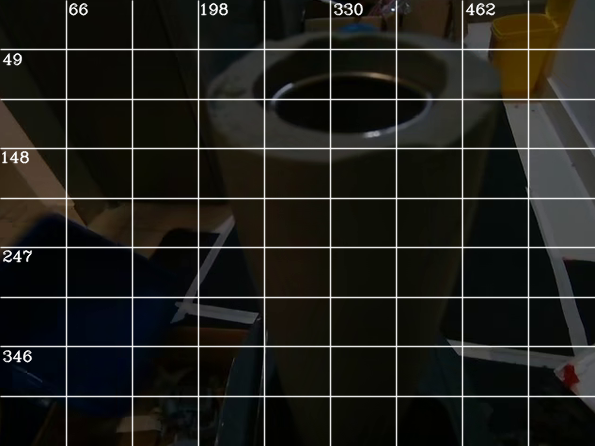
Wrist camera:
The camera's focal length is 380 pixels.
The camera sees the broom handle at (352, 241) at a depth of 4.4 cm.
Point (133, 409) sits 81.8 cm from the camera.
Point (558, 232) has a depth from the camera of 102.8 cm.
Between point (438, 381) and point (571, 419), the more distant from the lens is point (571, 419).
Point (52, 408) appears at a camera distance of 69.2 cm.
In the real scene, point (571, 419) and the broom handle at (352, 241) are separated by 84.3 cm, point to point.
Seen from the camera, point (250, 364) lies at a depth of 7.0 cm.
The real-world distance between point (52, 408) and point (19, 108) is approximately 83.1 cm.
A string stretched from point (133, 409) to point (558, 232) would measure 113.8 cm.
